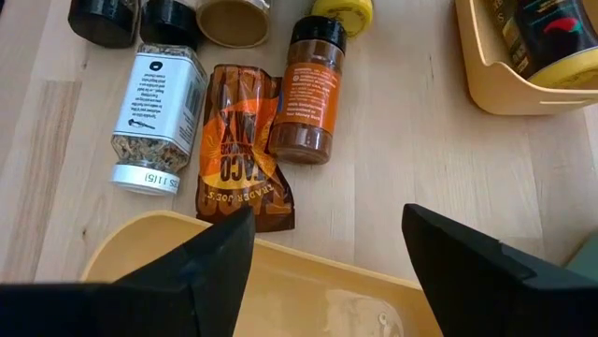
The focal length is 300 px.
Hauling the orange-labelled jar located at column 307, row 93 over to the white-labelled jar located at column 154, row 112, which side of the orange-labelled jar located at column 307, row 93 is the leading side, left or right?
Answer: left
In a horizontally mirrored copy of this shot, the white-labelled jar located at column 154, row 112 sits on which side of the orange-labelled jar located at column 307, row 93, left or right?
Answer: right
